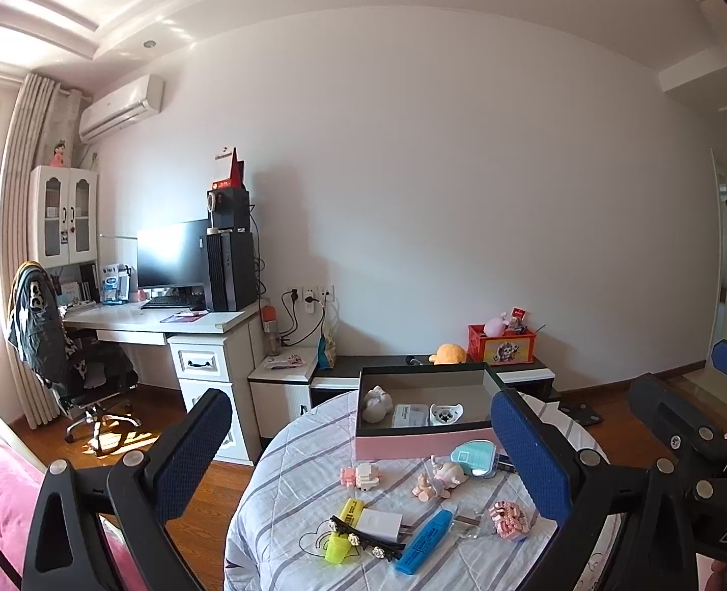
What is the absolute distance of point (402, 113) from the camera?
4.940 feet

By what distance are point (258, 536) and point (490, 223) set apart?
1.676 m

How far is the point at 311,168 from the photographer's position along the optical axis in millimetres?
1579

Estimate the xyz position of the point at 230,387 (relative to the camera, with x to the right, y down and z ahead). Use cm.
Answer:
(-56.5, 39.1, 120.5)

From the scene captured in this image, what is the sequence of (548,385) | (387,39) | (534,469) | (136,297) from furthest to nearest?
(136,297)
(387,39)
(548,385)
(534,469)

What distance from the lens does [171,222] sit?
1662 mm

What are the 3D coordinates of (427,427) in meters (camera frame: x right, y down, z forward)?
(0.096, 0.195, 0.431)

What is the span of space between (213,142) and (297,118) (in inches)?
21.23

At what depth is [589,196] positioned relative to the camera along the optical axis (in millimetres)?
1502

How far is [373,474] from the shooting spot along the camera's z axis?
1.239 ft

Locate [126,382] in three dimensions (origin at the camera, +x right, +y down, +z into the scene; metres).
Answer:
(-1.363, 0.499, 1.372)

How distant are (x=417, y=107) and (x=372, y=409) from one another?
1601 mm

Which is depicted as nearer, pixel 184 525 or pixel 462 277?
pixel 184 525

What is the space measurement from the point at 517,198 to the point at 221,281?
1.603 m

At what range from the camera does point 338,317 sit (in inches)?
66.70

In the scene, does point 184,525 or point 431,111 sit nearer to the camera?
point 184,525

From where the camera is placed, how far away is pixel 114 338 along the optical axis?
3.932ft

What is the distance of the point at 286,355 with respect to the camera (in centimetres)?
158.4

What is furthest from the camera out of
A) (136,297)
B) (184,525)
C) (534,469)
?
(136,297)

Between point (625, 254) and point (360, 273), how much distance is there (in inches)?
70.16

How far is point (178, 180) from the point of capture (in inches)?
63.70

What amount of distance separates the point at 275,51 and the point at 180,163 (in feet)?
3.043

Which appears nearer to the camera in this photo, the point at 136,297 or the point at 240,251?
the point at 240,251
